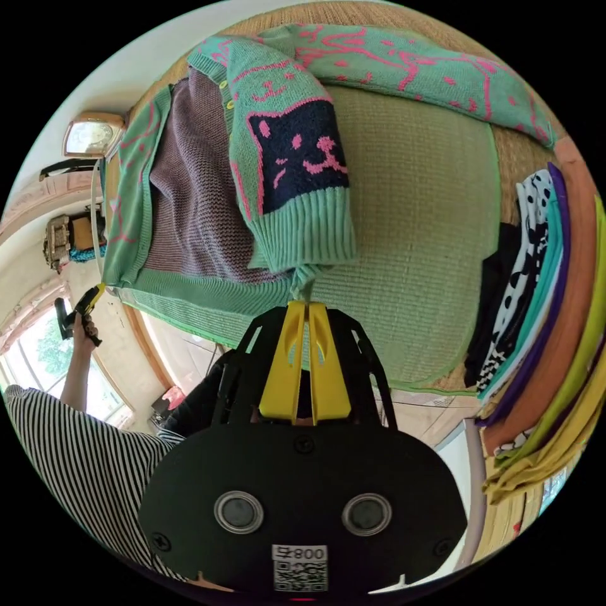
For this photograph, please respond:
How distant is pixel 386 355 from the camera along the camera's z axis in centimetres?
22.0

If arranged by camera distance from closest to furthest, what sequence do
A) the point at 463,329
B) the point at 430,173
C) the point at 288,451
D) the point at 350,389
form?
1. the point at 288,451
2. the point at 350,389
3. the point at 430,173
4. the point at 463,329

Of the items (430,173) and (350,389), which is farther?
(430,173)

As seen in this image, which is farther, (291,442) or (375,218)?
(375,218)

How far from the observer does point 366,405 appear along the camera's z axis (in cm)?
6.1

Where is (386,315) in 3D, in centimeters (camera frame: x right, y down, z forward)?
(9.8, 0.8, 20.1)

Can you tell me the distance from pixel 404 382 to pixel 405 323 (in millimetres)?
100

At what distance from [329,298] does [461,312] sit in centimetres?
16.8

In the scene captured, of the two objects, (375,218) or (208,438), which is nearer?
(208,438)

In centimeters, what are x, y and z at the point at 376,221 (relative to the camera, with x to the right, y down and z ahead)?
(7.4, -9.2, 16.5)

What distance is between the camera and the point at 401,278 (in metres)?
0.179

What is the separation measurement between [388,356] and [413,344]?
3.8 centimetres

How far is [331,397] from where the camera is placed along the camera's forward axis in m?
0.065

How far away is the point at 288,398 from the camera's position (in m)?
0.064

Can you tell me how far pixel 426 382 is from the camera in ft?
0.700

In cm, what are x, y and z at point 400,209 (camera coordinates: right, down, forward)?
(9.8, -10.2, 15.1)

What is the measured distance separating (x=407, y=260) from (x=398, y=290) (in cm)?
3.6

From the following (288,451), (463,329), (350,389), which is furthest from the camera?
(463,329)

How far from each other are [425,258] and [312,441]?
197 millimetres

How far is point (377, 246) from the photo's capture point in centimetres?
17.5

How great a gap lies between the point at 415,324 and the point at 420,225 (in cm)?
11.6

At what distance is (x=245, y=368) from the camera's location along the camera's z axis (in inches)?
2.86

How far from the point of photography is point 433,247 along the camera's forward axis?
0.154 metres
